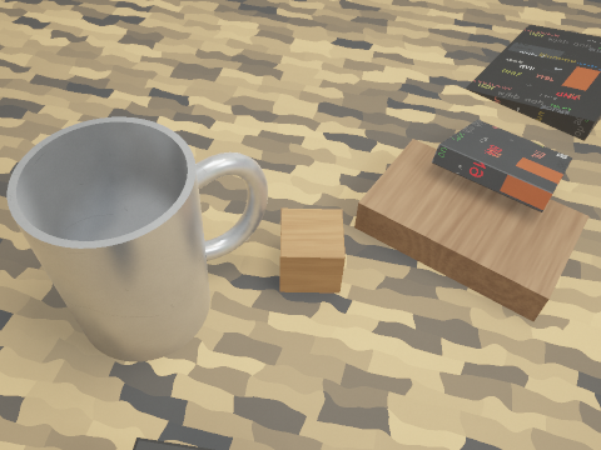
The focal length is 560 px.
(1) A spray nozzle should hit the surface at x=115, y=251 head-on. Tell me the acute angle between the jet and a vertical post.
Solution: 90 degrees
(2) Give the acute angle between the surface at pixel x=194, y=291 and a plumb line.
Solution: 2 degrees
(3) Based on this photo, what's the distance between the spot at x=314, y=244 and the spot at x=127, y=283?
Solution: 9.6 cm
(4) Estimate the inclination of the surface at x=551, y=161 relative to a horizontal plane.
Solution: 23 degrees
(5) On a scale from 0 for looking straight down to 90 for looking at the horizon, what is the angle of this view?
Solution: 40 degrees
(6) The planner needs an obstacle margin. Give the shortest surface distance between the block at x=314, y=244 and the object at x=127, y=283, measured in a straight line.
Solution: 1.0 cm
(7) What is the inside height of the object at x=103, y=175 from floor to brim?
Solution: 8.8 cm
